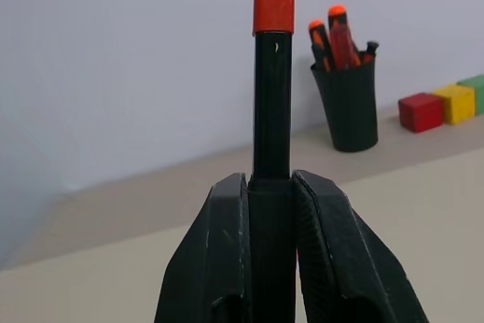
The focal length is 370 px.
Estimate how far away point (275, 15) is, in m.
0.096
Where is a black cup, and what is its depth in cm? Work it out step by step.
Position in the image: (351, 102)
Edge pixels: (343, 70), (351, 151)
Size in the image = sqrt((351 - 343)^2 + (151 - 70)^2) = 81 px
True size: about 10.9 cm
Depth = focal length * true size / size in the image = 370 * 10.9 / 81 = 49.8 cm
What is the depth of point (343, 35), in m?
0.437
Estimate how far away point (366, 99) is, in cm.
46.4
